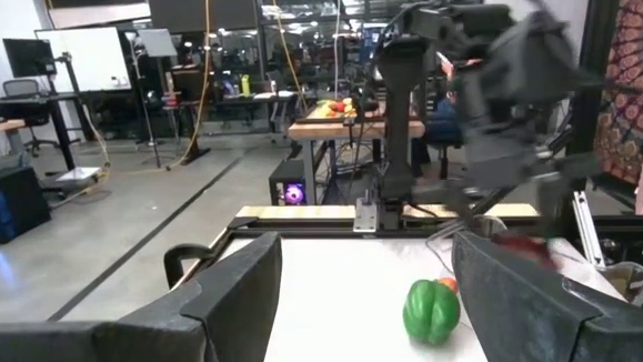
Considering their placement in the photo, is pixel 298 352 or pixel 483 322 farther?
pixel 298 352

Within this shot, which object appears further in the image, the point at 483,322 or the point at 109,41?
the point at 109,41

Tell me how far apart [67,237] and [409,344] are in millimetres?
2973

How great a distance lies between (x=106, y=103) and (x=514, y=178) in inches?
202.57

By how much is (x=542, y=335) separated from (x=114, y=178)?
447.8cm

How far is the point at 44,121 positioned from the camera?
343.5 centimetres

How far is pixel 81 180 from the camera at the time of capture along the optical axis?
3483mm

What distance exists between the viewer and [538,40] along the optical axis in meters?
0.312

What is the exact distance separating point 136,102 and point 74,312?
2937 millimetres

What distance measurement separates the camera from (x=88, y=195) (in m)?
3.473

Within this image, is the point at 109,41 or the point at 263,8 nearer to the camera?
the point at 109,41

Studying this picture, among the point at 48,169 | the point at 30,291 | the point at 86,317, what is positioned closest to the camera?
the point at 86,317

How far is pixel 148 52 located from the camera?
3.914 meters

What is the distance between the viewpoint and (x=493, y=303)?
82 millimetres

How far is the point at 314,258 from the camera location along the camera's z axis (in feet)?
2.415

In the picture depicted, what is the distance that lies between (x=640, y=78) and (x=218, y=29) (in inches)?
168.25

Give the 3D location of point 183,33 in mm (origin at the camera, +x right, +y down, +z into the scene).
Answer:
(-1668, -1786, 4439)

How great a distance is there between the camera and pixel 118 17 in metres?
4.522

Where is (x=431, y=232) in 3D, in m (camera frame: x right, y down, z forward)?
(0.243, 0.114, 0.781)

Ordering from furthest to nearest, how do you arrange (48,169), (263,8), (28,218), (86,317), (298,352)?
1. (263,8)
2. (48,169)
3. (28,218)
4. (86,317)
5. (298,352)

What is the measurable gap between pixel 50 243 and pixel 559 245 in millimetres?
3098

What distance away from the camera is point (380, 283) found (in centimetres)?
64.0

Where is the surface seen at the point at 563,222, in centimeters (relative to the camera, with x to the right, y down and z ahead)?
(51.7, 8.9, 74.1)
